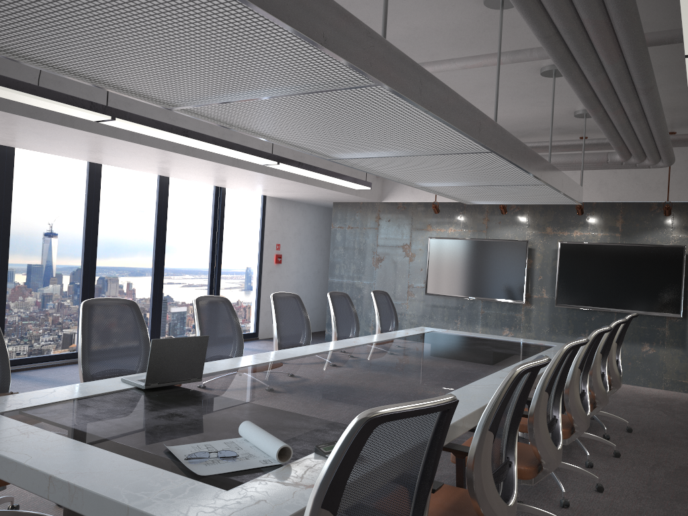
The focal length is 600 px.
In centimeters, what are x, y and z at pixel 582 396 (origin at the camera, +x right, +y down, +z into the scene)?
(164, 95, 409)

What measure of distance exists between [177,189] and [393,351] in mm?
5153

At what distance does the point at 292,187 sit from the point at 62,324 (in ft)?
11.9

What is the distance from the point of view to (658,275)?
26.3 feet

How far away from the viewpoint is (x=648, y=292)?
317 inches

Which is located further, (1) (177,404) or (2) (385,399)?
(2) (385,399)

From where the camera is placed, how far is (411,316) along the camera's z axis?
9997 mm

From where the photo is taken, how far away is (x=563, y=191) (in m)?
5.89

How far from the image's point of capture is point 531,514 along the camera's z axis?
3.69m

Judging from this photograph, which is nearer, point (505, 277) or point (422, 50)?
point (422, 50)

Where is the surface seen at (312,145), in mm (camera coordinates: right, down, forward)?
(-223, -804, 4255)

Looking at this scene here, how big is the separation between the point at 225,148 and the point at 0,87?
6.69 ft

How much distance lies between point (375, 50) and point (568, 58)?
5.56 ft

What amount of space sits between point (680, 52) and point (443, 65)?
193cm

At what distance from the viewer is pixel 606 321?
843cm

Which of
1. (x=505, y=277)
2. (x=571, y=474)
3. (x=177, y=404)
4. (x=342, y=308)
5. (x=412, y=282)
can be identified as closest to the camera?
(x=177, y=404)

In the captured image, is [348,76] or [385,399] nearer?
[348,76]

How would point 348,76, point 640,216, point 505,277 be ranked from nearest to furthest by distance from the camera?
point 348,76 < point 640,216 < point 505,277

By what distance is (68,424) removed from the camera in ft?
8.30

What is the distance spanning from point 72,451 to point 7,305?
546 centimetres

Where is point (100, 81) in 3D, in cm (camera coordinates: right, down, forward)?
(-119, -86, 291)

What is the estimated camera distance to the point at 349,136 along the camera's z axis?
386 centimetres

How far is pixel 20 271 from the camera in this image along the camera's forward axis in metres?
6.96
